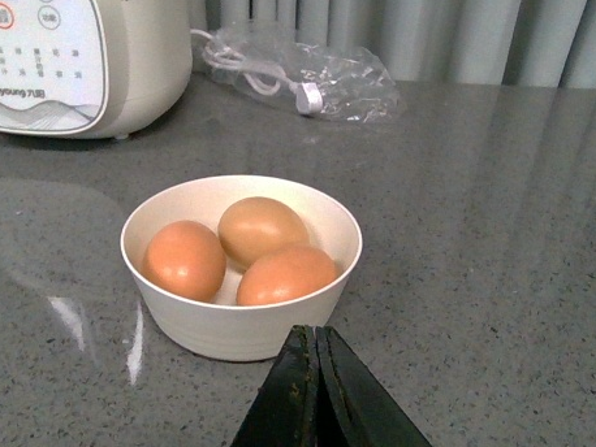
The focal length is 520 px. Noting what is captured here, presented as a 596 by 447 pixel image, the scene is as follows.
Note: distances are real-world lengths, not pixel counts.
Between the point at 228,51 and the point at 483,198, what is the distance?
36.4 centimetres

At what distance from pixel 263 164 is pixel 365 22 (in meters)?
0.32

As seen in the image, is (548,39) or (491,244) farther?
(548,39)

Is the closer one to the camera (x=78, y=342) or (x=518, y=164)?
(x=78, y=342)

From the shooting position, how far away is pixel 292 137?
1.636 ft

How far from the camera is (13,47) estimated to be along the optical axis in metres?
0.38

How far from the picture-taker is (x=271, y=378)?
8.2 centimetres

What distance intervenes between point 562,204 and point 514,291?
13.3 centimetres

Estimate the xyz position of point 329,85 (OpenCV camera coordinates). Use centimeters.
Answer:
(3.2, -14.0, 52.9)

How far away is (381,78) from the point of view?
1.792ft

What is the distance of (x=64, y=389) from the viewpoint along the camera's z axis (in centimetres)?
22.5

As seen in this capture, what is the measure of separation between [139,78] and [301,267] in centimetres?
26.6

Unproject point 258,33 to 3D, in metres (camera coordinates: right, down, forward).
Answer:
(-0.046, -0.219, 0.591)

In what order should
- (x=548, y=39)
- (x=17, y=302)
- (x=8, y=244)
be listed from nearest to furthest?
(x=17, y=302) < (x=8, y=244) < (x=548, y=39)

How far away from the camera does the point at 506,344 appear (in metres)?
0.27

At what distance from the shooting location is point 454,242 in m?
0.35

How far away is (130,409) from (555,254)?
10.86 inches

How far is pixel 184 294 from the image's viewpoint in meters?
0.24

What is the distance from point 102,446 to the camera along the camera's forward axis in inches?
7.97

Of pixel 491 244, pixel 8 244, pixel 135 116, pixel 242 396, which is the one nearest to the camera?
pixel 242 396

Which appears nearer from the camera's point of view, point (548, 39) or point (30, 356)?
point (30, 356)

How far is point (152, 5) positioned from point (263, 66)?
7.25 inches

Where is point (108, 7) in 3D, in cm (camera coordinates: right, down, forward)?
(-14.1, -16.2, 37.5)
